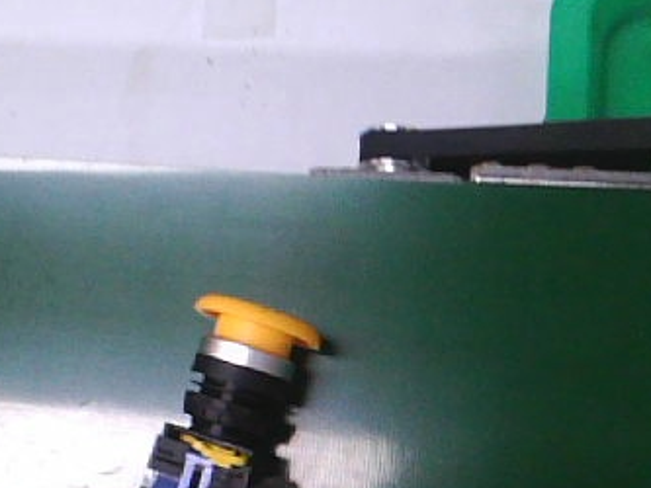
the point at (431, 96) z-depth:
38.9 cm.
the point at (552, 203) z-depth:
29.7 cm.
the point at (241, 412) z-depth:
28.0 cm.
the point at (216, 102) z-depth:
39.9 cm.
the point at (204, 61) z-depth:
40.4 cm.
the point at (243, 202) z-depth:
30.8 cm.
